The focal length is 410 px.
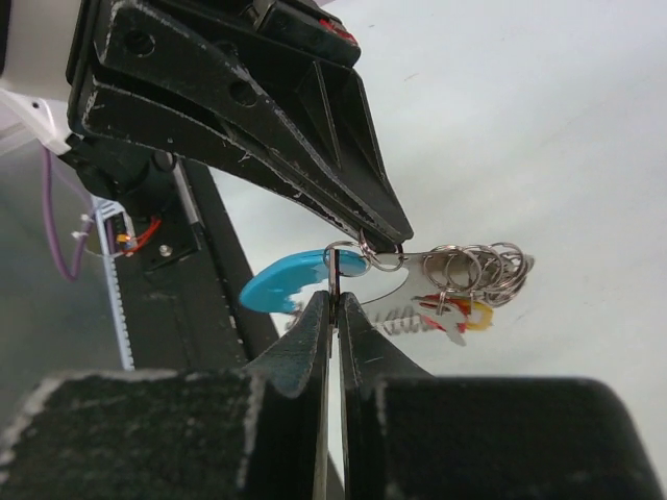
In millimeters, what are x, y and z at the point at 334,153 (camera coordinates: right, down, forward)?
(-2, -38, 158)

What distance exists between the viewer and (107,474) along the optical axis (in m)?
0.030

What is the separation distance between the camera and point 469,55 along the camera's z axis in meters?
0.578

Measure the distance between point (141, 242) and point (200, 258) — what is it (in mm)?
86

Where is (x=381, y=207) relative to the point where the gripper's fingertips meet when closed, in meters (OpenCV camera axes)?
(0.018, -0.034, 0.011)

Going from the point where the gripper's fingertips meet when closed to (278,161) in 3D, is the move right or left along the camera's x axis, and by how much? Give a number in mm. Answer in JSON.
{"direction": "left", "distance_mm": 21}

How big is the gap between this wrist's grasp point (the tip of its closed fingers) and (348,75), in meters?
0.099

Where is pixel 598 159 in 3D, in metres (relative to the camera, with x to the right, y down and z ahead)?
(0.299, -0.107, 0.463)

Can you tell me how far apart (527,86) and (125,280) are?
0.569m

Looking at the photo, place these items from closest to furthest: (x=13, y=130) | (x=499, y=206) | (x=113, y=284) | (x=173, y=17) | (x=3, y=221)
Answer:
(x=173, y=17)
(x=499, y=206)
(x=113, y=284)
(x=3, y=221)
(x=13, y=130)

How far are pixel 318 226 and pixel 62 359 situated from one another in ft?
1.091

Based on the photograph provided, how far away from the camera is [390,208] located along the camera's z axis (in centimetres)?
16.4

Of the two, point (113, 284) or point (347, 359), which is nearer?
point (347, 359)

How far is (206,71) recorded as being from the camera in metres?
0.130

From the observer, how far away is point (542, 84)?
1.738 ft

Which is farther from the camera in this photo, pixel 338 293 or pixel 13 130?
pixel 13 130

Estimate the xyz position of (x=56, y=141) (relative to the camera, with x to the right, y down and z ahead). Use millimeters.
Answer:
(-271, -107, 388)

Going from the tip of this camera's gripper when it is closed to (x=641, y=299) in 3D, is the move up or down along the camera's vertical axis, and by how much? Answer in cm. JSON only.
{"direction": "down", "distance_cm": 2.8}

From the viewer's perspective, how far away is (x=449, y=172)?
1.607 ft

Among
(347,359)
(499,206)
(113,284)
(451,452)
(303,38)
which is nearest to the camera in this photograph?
(451,452)

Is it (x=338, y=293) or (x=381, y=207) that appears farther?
(x=381, y=207)

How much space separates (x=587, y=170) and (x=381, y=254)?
408 mm

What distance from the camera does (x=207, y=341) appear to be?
1.435ft

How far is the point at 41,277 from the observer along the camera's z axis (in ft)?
1.720

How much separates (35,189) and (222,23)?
0.626 m

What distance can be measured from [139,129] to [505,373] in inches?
14.12

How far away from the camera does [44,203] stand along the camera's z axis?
0.570 metres
